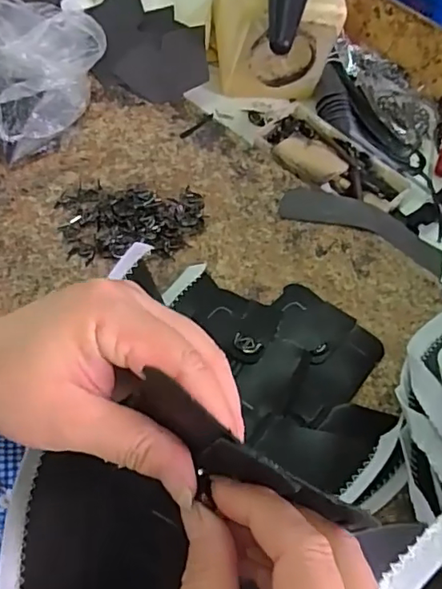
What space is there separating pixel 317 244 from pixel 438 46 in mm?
268

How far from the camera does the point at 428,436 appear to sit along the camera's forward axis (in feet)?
1.030

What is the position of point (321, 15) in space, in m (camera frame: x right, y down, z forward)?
(0.090, -0.254, 0.511)

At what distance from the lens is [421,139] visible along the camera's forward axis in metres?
0.583

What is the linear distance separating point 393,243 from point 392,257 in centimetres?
2.1

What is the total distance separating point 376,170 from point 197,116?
0.598 feet

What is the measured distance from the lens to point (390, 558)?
0.267 m

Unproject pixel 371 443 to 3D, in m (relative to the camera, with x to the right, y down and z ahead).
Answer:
(0.100, 0.101, 0.378)

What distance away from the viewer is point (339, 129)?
56.0 cm

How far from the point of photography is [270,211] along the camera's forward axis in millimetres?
495

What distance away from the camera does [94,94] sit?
545 mm

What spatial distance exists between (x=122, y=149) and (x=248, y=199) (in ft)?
0.427

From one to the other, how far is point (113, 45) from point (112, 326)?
44.4cm

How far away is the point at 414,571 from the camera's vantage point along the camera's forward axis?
26.6 cm

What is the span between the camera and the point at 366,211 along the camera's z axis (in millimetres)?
502

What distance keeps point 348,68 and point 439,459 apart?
1.451ft

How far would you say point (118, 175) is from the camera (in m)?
0.499

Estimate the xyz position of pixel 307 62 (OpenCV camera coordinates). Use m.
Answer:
(0.083, -0.231, 0.555)
